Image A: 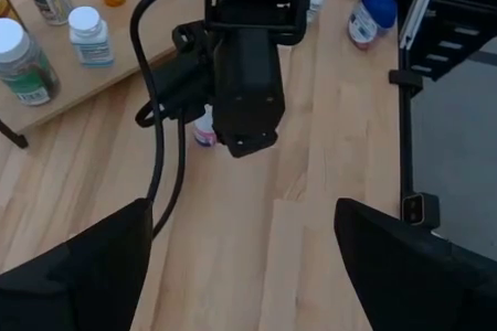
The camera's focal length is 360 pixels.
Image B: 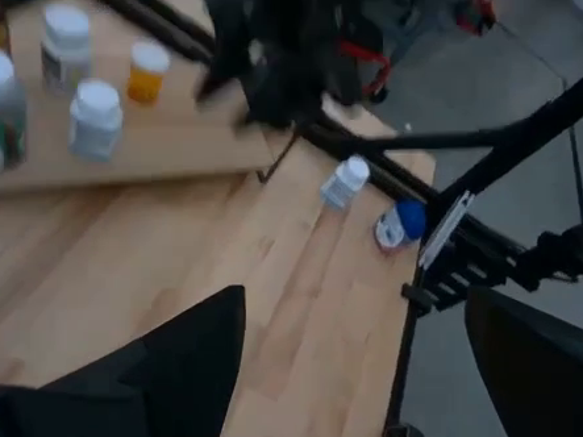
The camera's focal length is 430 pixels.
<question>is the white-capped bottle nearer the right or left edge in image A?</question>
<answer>Left.</answer>
